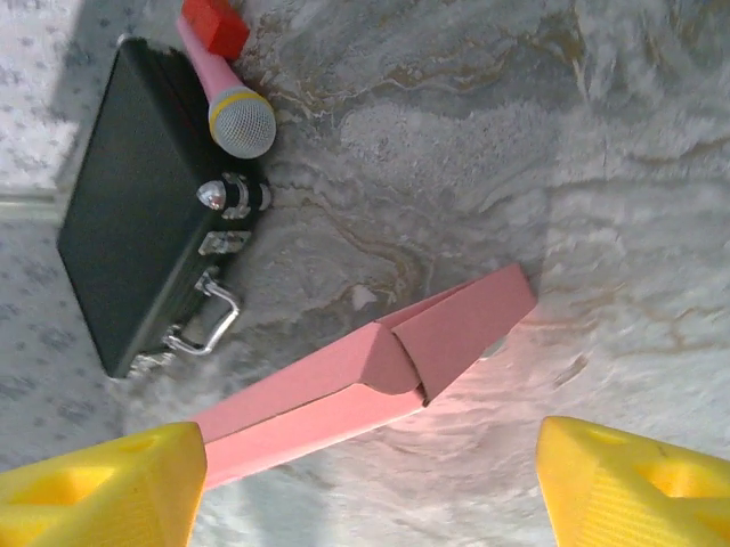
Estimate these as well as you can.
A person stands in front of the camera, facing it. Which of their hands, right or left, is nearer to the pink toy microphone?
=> right
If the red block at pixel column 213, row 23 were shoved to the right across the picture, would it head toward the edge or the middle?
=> the middle
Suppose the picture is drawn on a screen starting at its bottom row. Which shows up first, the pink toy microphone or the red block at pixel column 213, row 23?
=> the pink toy microphone
